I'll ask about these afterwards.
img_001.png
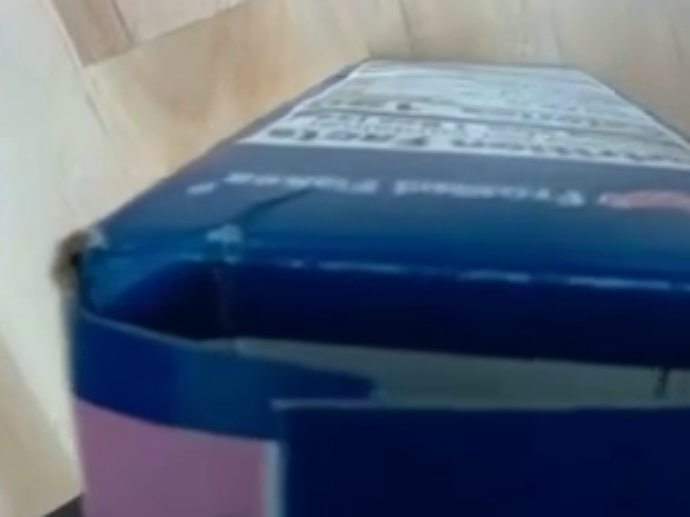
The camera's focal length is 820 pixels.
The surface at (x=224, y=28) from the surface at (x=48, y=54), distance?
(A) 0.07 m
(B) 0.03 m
B
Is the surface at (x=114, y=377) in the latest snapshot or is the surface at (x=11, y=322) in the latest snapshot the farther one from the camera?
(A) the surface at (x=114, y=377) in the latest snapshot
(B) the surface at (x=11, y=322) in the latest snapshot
B
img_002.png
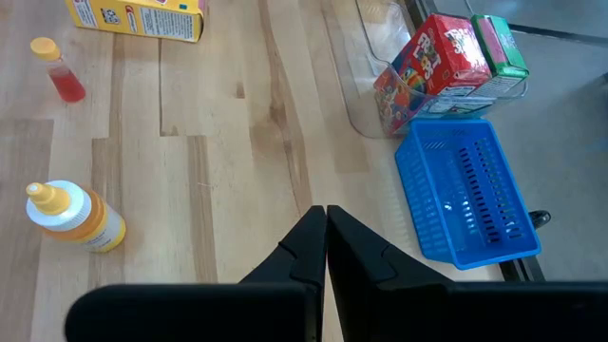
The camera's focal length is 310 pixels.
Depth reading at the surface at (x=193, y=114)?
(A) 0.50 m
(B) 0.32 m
B
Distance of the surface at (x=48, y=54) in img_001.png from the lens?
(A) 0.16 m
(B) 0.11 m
A
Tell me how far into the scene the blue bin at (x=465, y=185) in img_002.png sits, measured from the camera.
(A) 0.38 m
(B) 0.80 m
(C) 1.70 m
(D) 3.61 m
A
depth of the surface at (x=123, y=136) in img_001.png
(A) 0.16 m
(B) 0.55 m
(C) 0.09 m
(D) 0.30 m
A
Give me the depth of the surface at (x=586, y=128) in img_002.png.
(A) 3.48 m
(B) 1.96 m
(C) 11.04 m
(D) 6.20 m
B
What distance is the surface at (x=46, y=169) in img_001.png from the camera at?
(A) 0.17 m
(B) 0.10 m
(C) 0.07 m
A
